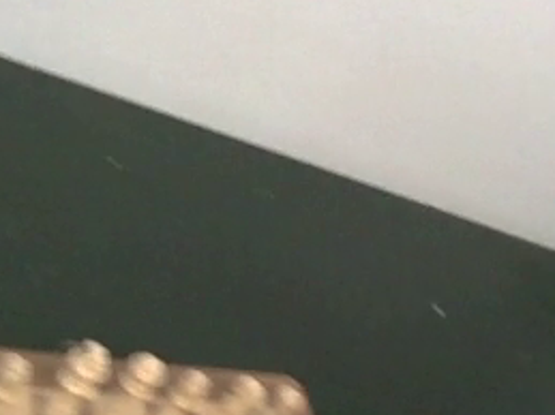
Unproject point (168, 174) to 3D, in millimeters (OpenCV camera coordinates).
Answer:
(-81, -24, 641)

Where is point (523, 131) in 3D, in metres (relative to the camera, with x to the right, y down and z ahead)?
(0.244, -0.074, 0.832)

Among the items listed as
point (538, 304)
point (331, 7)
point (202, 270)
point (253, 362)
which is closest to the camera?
point (253, 362)

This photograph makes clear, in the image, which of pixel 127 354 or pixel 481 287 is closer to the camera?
pixel 127 354

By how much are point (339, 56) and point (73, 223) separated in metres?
0.291

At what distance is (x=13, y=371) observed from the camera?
1.206 ft

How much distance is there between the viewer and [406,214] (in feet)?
2.625

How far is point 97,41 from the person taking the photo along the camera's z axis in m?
0.675

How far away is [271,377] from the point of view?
1.671 ft

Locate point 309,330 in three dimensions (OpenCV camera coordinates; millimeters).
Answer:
(23, 89, 599)

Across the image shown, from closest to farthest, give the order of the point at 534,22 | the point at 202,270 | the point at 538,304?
the point at 202,270, the point at 534,22, the point at 538,304

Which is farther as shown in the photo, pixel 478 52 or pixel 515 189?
pixel 515 189

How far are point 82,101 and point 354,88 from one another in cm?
24.0

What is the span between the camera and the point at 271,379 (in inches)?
20.05

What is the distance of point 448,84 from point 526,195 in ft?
0.648

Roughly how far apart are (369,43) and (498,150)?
0.667ft

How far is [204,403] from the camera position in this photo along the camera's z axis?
465mm

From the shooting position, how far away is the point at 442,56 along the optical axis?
0.749m

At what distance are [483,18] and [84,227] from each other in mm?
389

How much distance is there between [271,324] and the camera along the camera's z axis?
58.3cm

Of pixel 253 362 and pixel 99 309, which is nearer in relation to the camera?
pixel 99 309

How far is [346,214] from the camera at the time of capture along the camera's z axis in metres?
0.741

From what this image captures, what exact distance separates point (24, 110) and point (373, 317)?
0.985ft
